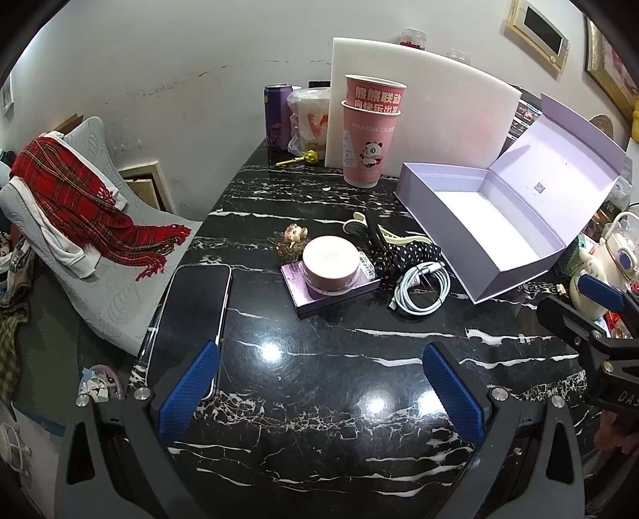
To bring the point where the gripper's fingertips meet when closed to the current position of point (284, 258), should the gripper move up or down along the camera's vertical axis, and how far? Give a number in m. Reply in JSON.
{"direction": "up", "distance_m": 0.047}

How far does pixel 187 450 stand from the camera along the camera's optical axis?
0.451ft

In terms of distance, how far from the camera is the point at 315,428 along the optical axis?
162 millimetres

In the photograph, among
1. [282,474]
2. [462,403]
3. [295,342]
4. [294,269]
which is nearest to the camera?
[462,403]

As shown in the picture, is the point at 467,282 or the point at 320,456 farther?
the point at 467,282

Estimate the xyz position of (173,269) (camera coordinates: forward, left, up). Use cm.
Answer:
(61.1, 41.2, 0.1)

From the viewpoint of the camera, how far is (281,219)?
318 millimetres

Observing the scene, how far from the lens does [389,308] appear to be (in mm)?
236

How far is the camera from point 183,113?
1.773 ft

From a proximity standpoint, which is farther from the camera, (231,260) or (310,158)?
(310,158)

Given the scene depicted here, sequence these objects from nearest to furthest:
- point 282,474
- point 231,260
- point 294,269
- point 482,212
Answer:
point 282,474 < point 294,269 < point 231,260 < point 482,212

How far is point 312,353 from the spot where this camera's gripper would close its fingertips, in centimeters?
8.3

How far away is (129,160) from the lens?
65.2cm

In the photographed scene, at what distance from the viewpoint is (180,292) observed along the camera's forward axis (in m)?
0.227

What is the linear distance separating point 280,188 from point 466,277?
295 mm

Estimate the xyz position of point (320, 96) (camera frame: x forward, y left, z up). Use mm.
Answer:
(342, -3, 295)

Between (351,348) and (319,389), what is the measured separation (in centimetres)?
4.7

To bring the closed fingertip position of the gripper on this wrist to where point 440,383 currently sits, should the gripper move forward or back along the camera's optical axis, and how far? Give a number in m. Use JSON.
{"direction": "back", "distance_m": 0.042}

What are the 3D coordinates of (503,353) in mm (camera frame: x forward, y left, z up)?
(200, -201, -90)

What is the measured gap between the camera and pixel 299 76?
0.469 metres

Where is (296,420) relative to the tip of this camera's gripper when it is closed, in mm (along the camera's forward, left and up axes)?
(35, 17, -83)

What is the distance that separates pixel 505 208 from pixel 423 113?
0.761 feet

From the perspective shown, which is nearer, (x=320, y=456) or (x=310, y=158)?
(x=320, y=456)

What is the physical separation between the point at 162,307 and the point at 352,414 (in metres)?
0.215

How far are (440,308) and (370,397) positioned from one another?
12.3 cm

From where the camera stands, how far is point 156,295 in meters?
0.550

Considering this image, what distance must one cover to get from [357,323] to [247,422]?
132 millimetres
